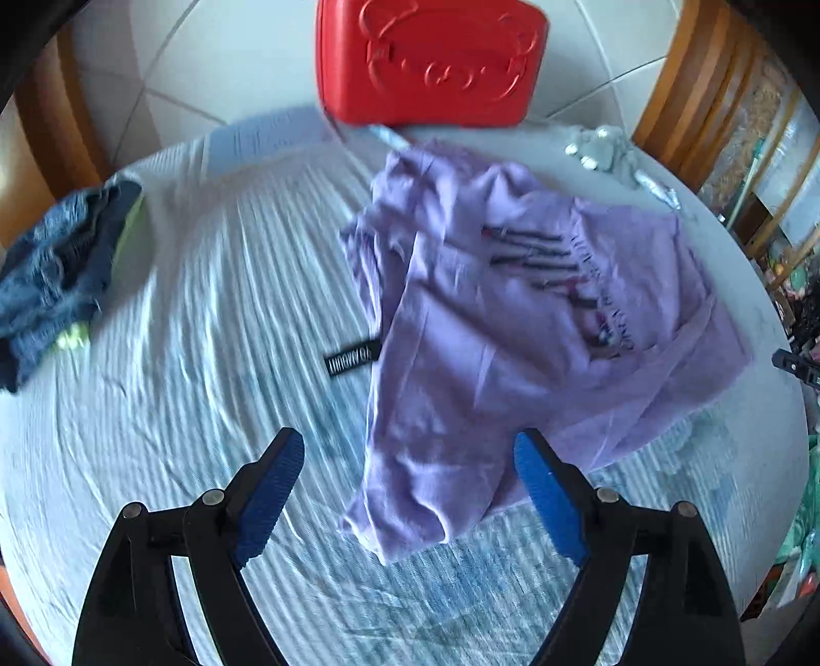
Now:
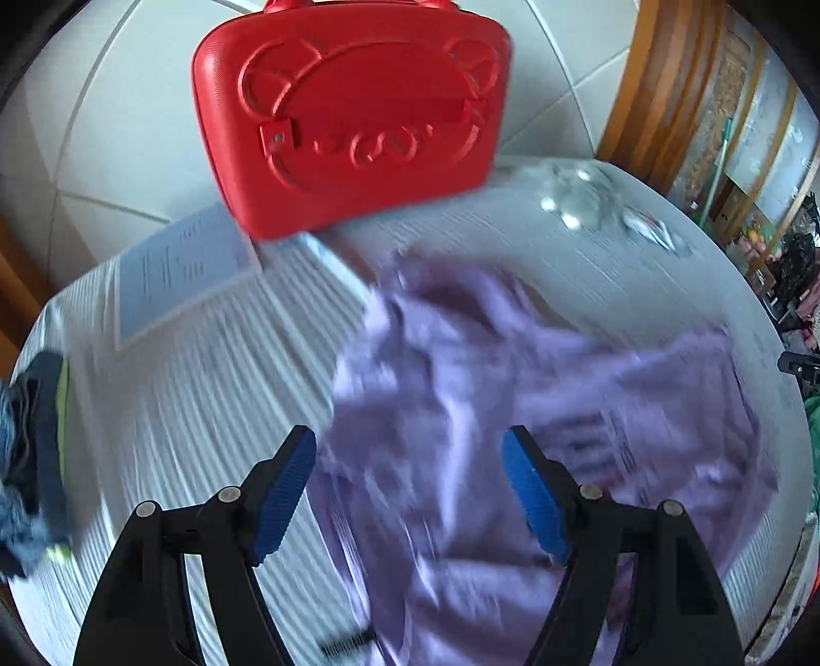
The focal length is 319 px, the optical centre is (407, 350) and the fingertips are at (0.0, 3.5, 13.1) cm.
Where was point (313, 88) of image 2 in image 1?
[409, 27]
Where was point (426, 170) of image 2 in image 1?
[476, 100]
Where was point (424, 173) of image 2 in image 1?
[474, 103]
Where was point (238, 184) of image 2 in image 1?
[342, 78]
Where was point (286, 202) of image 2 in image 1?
[373, 98]
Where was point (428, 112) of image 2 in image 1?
[483, 59]
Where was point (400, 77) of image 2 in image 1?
[467, 33]
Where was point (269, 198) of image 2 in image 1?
[362, 93]
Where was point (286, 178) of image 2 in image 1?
[378, 80]
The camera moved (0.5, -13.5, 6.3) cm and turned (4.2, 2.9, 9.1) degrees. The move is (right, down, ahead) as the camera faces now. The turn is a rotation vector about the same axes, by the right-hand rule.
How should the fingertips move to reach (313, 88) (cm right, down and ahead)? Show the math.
In image 1: (409, 27)
Lens distortion: large, but it has little effect on this depth
Corrected for the turn = (409, 27) rotated by (-4.2, -2.9, -9.1) degrees = (347, 74)
Shift in x = 347 - 313 = 34 px
Pixels from centre = 347 - 407 = -60 px
Depth = (focal length × move right - pixels from centre × move ahead) / shift = (319 × 0.5 - (-60) × 6.3) / 34 = (159.5 - (-378)) / 34 = 537.5 / 34 = 15.8 cm
Right of the camera ≈ -6.5 cm
Down from the camera ≈ -18.3 cm
Offset = (right, down, depth) - fingertips = (-6.5, -18.3, 15.8) - (0.0, 3.5, 13.1) = (-6.5, -21.8, 2.7) cm
Would closing now pinch that exact spot? no
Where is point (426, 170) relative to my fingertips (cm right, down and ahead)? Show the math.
In image 1: (476, 100)
Lens distortion: too large to triangulate
Depth by eye ≈ 27.5 cm
Right of the camera ≈ 1.9 cm
Down from the camera ≈ -17.6 cm
Offset = (right, down, depth) - fingertips = (1.9, -17.6, 27.5) - (0.0, 3.5, 13.1) = (1.9, -21.1, 14.4) cm
Would closing now pinch that exact spot? no
